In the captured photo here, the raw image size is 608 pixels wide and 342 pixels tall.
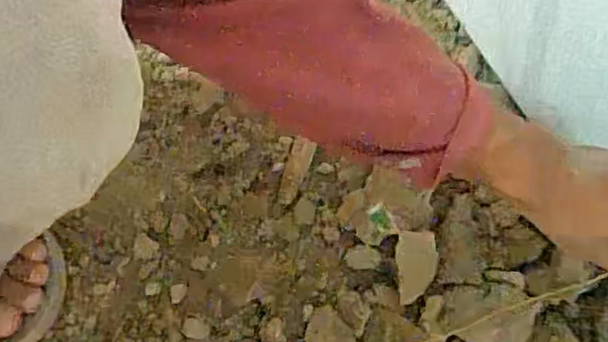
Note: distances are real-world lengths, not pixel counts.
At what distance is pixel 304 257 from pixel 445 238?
11.8cm

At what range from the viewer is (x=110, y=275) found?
51.0 centimetres

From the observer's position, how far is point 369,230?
52.1cm

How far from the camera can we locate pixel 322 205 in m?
0.524

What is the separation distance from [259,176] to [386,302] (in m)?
0.149

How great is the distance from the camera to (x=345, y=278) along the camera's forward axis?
0.516m

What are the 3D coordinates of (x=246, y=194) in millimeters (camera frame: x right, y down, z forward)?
(-49, 20, 528)

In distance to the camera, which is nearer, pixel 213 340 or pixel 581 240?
pixel 581 240

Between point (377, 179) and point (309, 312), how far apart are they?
125mm

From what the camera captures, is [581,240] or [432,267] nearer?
[581,240]

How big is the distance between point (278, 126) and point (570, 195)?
24.7cm

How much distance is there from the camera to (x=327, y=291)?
1.649ft

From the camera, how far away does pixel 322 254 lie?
51.3cm

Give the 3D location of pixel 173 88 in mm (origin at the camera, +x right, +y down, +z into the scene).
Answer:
(-117, -74, 551)

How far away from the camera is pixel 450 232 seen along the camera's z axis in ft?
1.694

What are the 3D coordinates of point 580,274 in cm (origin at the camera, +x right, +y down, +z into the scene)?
(21.5, 8.1, 49.0)

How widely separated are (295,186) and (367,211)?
64 millimetres

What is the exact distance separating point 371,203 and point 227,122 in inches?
5.62

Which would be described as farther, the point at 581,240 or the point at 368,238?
the point at 368,238

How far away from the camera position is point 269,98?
21.71 inches

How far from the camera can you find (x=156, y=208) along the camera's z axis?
51.9 cm
